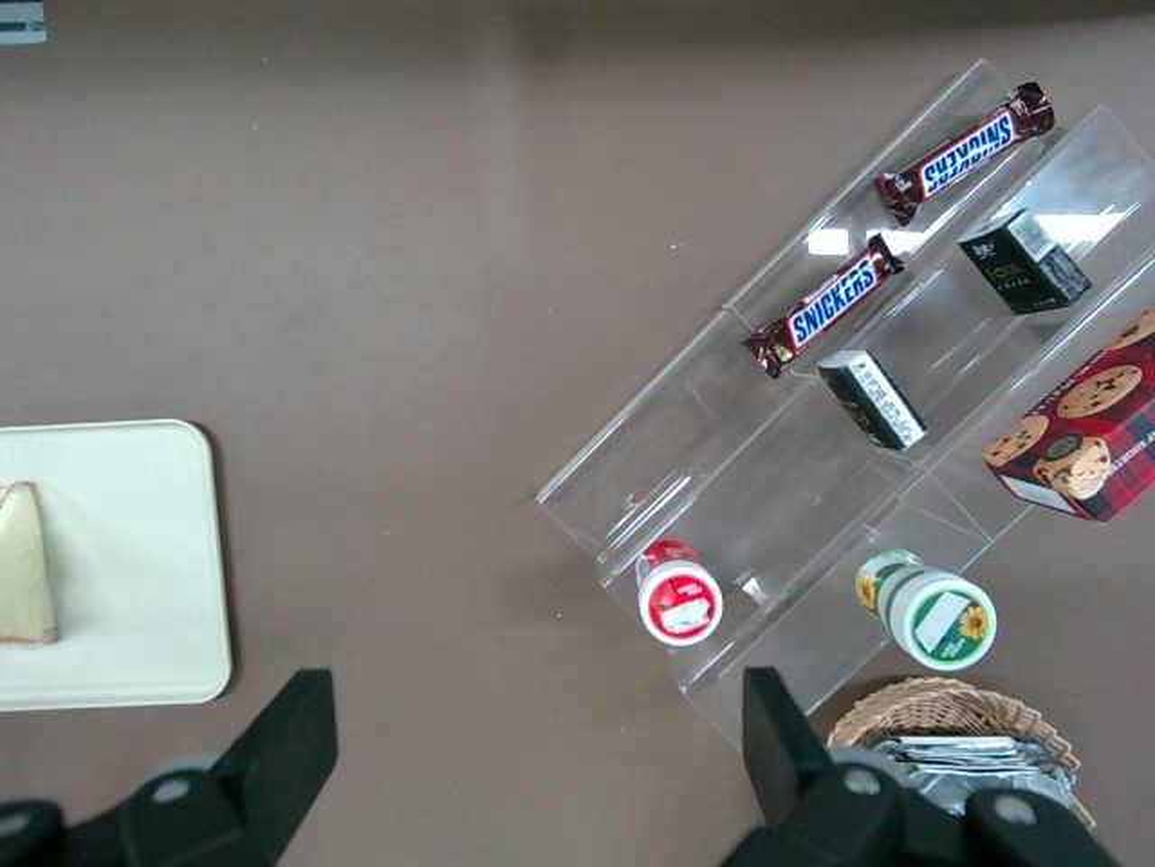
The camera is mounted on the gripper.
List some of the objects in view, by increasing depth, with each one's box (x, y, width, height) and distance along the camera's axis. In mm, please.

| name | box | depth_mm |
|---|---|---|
| white plastic bottle | [855, 549, 143, 123] | 396 |
| small black box | [818, 350, 108, 102] | 462 |
| chocolate candy bar | [744, 235, 160, 143] | 539 |
| wicker basket | [827, 677, 268, 152] | 614 |
| clear acrylic display rack | [538, 61, 617, 681] | 623 |

